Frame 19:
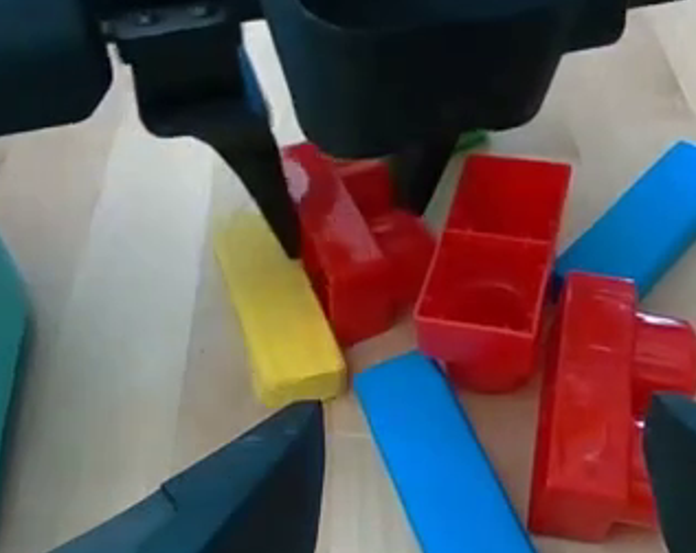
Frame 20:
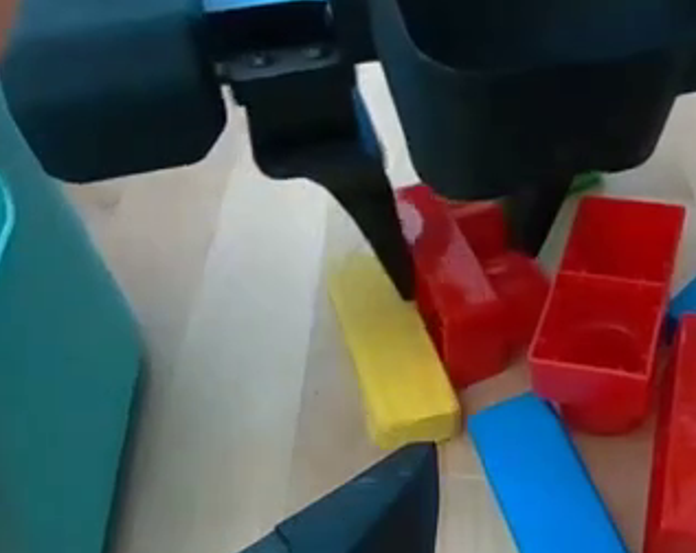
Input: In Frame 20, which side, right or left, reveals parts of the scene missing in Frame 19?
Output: left
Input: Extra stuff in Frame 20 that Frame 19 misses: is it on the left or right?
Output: left
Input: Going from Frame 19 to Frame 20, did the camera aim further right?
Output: no
